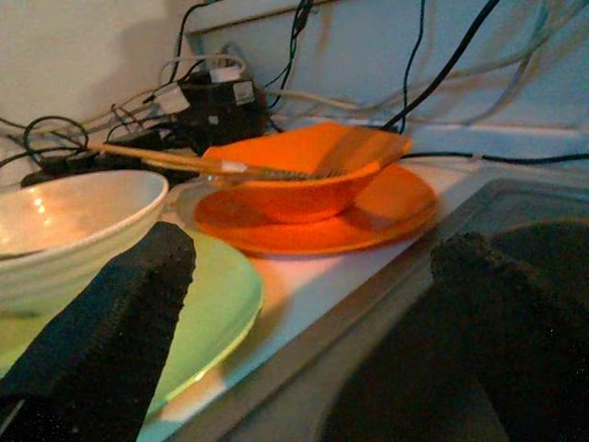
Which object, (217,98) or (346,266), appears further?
(217,98)

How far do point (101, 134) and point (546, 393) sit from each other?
2.392ft

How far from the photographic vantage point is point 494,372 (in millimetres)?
77

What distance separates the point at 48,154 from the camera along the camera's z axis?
1.968 ft

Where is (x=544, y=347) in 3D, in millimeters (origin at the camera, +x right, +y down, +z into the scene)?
(45, 23, 66)

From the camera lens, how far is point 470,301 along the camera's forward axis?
85 millimetres

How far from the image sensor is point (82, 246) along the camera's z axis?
7.55 inches

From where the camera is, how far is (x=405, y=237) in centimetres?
28.8

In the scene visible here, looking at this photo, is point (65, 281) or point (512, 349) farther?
point (65, 281)

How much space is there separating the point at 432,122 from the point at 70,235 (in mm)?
390

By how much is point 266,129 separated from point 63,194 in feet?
1.29

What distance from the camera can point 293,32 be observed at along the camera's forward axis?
44.6 centimetres

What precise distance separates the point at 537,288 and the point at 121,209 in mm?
274

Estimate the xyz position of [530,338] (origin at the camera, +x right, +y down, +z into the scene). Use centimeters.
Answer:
(4.4, 2.3, 6.8)

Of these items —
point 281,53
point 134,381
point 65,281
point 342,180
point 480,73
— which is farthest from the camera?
point 281,53

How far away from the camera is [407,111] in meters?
0.39

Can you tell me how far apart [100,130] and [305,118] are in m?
0.37

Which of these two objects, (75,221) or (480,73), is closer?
(75,221)

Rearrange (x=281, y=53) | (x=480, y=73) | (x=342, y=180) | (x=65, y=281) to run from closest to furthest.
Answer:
(x=65, y=281) < (x=342, y=180) < (x=480, y=73) < (x=281, y=53)

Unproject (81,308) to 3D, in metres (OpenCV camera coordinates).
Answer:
(-0.037, 0.016, 0.064)

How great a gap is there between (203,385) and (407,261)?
0.511 ft

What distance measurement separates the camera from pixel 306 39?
52.4cm

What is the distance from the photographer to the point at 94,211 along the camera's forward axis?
28.0 centimetres
